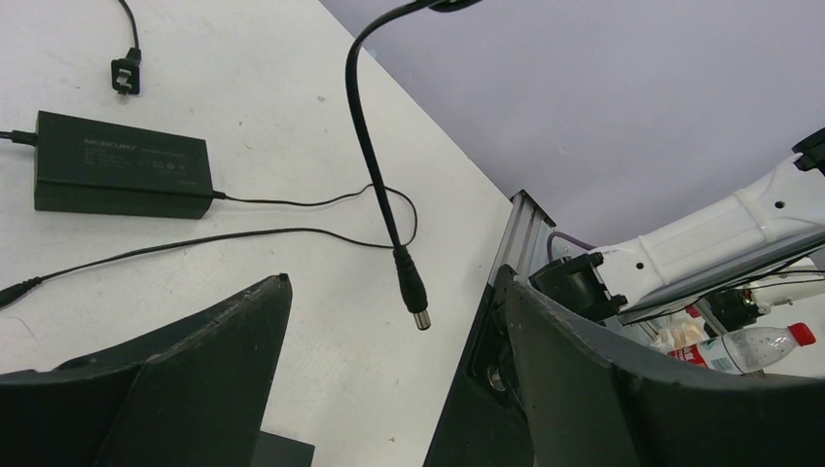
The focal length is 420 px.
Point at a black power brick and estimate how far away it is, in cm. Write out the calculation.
Location: (113, 169)
Endpoints: (121, 214), (126, 127)
Apparent size = sqrt((126 - 121)^2 + (214 - 127)^2) = 87 px
True size: about 6.3 cm
Depth = focal length * true size / apparent size = 420 * 6.3 / 87 = 30.4 cm
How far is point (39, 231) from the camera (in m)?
0.272
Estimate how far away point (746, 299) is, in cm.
118.1
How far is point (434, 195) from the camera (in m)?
0.583
